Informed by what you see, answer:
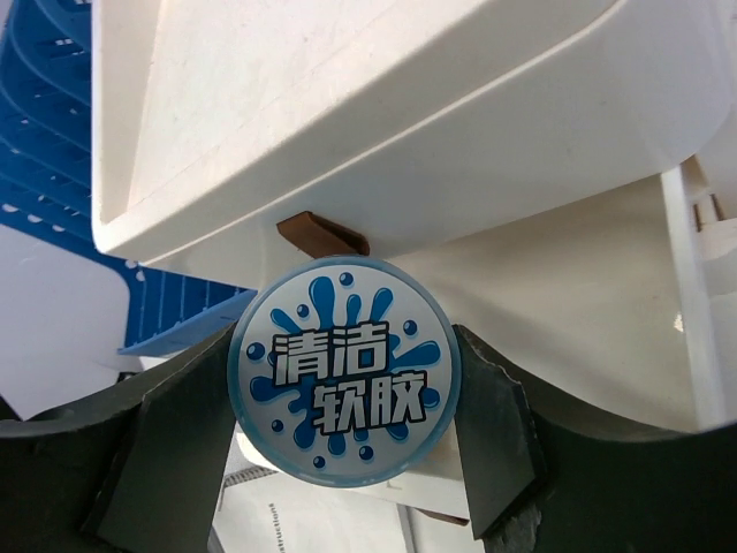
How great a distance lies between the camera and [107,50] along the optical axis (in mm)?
257

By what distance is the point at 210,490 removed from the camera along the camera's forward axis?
108 millimetres

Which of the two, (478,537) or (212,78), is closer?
(478,537)

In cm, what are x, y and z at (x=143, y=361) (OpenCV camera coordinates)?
(-40.6, 14.0, 80.8)

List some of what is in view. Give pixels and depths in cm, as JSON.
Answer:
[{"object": "round blue-and-white tub", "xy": [343, 371], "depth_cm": 11.6}]

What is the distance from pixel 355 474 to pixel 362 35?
0.11 metres

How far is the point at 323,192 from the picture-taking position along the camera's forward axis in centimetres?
15.7

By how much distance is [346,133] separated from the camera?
0.13 m

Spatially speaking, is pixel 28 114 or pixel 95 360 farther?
pixel 95 360

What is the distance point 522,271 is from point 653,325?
68mm

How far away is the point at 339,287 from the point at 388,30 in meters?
0.07

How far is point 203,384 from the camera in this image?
104 millimetres

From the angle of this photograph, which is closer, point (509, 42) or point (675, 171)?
point (509, 42)

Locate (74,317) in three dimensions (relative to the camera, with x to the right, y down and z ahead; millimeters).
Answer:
(-503, 58, 762)

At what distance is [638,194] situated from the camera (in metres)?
0.21

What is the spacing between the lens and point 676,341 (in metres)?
0.19

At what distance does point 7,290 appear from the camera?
2.254 ft

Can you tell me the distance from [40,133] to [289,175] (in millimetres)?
457
